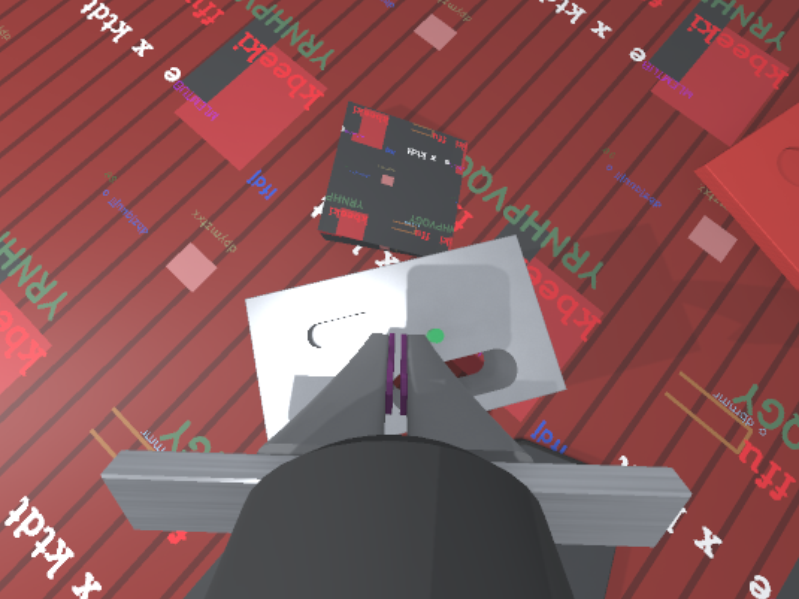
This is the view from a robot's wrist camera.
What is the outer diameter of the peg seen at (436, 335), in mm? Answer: 6
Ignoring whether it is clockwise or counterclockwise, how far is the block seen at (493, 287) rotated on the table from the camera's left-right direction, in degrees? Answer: 14
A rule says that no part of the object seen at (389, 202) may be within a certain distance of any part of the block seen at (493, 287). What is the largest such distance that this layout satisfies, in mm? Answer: 4
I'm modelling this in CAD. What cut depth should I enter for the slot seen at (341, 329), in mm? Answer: 9
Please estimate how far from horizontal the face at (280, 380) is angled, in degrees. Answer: 0
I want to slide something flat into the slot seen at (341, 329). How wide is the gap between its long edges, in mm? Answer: 12
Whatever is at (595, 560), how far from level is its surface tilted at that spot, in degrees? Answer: 0
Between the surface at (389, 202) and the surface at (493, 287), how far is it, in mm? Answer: 94
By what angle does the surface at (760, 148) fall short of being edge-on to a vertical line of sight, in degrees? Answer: 90
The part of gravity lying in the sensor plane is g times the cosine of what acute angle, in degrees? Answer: 84
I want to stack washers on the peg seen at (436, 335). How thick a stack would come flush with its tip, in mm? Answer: 13
